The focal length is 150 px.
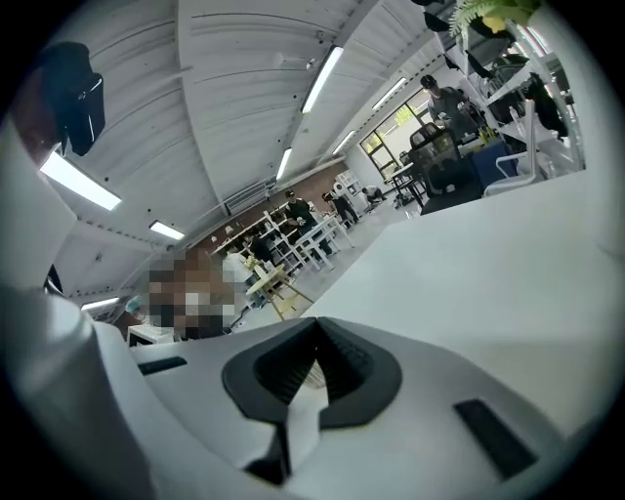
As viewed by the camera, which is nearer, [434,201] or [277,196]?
[434,201]

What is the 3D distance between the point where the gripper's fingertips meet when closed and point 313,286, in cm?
251.4

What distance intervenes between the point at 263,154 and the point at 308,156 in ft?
5.849

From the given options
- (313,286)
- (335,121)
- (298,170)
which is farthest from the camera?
(298,170)

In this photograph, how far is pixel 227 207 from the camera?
3.669m

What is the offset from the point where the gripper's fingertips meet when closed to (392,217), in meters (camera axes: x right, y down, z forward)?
(1.510, -0.651, 2.608)

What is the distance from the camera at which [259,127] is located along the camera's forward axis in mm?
2129

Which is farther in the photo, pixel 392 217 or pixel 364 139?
pixel 364 139

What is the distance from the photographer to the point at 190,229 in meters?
3.213

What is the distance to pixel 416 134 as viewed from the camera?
3.507ft

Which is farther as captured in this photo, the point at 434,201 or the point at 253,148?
the point at 253,148

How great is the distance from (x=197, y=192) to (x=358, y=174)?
14.767ft

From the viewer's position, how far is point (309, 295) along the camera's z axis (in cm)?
236.3

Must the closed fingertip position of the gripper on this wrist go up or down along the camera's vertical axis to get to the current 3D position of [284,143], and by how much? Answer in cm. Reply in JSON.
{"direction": "up", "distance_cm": 255.0}

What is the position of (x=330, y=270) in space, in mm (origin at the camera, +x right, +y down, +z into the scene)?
(257, 431, 2647)

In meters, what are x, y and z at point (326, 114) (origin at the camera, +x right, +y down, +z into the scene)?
(0.248, -3.237, 2.875)

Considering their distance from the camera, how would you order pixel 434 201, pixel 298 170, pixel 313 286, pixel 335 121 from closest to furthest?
pixel 434 201 < pixel 313 286 < pixel 335 121 < pixel 298 170

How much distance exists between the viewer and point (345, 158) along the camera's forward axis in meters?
4.491

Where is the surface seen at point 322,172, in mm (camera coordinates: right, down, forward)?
(199, -2379, 4374)

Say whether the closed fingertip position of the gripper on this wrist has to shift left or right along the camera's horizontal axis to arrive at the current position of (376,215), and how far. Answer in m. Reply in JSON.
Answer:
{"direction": "right", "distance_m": 1.515}

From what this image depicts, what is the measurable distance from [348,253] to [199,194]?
3.313 meters

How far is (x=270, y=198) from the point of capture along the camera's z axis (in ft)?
13.689

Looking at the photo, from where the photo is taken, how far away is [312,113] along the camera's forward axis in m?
2.606

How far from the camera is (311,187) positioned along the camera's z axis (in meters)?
4.318

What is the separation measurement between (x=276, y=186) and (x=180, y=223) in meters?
2.794

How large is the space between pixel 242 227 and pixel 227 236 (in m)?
0.534

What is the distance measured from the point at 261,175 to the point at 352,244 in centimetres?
306.7
